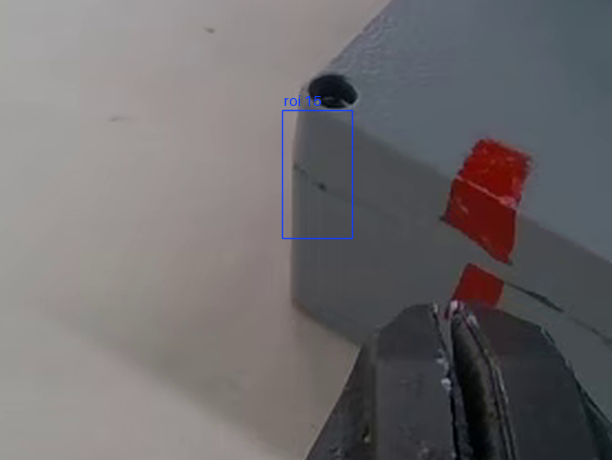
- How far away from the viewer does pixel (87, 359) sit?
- That's 6.4in.
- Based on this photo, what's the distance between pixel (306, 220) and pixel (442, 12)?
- It comes to 1.7in.
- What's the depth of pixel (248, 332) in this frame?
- I'd say 6.7in.
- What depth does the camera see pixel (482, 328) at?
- About 3.2in from the camera.
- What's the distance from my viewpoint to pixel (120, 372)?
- Its depth is about 6.4in.
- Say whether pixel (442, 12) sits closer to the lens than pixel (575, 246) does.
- no
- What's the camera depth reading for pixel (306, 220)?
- Looks like 6.0in.
